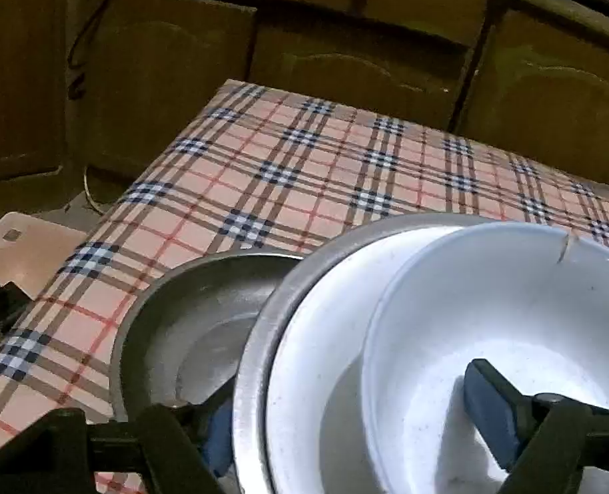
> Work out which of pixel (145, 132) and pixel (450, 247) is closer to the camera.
Pixel (450, 247).
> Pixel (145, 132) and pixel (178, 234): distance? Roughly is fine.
65 cm.
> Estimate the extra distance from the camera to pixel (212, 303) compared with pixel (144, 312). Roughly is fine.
5 cm.
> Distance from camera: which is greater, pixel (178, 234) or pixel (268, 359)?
Pixel (178, 234).
